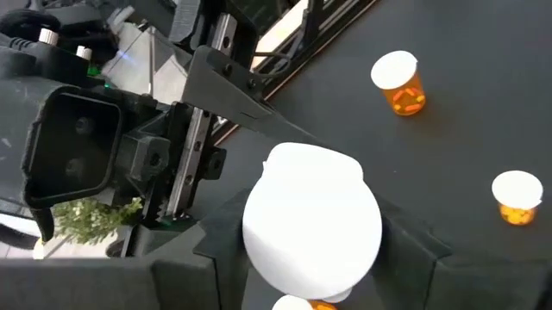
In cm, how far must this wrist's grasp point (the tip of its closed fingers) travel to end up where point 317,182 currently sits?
3.3

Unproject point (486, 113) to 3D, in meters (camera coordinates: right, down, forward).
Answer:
(0.212, -0.045, 0.282)

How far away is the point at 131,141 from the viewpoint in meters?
0.142

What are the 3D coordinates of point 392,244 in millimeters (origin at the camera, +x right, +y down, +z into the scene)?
(31, 23, 74)

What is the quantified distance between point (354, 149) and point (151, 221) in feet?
0.876

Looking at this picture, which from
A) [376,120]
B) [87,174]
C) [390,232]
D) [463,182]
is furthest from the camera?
[376,120]

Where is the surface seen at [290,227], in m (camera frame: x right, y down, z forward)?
(0.003, 0.020, 0.078)

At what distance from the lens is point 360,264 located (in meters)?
0.077

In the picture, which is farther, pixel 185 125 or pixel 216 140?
pixel 216 140

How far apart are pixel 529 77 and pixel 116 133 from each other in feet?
1.185

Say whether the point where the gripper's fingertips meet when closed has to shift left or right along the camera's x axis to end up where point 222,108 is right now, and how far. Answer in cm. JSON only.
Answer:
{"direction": "left", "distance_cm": 3.7}

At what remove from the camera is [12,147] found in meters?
0.104

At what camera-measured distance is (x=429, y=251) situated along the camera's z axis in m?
0.061

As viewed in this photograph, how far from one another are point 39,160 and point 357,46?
428mm

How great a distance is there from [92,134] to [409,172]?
0.954ft

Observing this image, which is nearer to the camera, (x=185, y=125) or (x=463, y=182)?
(x=185, y=125)

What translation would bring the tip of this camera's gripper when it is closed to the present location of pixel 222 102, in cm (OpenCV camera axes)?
(-3.7, -4.6, 2.3)

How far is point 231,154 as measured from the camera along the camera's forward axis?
1.671 feet

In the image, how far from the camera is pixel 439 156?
29.3cm

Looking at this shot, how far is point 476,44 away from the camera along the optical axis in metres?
0.320

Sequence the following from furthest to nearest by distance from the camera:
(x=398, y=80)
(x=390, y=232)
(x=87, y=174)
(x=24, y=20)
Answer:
(x=398, y=80), (x=24, y=20), (x=87, y=174), (x=390, y=232)

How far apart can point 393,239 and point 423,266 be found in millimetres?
13

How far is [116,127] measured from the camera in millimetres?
141

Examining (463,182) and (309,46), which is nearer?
(463,182)

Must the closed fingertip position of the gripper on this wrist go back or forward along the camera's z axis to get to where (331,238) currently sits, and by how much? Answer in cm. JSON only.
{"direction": "back", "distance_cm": 3.2}

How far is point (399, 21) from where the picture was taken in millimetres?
405

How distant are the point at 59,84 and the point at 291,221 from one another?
0.356ft
